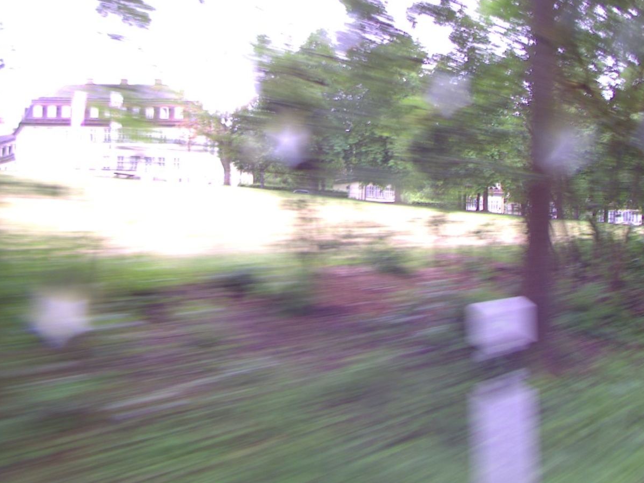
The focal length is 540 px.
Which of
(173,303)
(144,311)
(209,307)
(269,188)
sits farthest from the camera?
(269,188)

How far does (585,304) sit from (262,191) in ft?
16.1

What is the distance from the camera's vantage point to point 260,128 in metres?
7.81

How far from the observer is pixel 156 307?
19.9ft

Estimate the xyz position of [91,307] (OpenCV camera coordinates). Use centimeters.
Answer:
(-208, 57, 496)

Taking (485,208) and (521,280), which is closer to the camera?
(521,280)

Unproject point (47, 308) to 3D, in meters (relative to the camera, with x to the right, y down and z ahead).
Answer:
(-2.75, 0.64, 5.53)

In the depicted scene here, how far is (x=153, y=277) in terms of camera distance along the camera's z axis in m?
6.42

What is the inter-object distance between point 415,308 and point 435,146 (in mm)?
3513

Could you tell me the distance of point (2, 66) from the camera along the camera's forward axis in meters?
5.18

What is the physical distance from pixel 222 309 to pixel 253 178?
2243 mm

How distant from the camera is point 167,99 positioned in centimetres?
858

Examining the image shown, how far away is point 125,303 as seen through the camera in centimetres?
605

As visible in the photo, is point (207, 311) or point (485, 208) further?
point (485, 208)

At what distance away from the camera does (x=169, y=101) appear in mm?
8768

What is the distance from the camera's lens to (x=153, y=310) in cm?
584

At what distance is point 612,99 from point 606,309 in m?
4.57

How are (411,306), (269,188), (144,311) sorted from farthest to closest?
1. (269,188)
2. (411,306)
3. (144,311)

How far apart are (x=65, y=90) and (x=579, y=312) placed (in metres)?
7.63

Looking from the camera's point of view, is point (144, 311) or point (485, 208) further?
point (485, 208)

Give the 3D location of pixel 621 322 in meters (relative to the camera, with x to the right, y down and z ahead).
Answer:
(4.28, 1.12, 7.53)

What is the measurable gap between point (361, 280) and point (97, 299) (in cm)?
355

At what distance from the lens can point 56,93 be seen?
7.37 meters
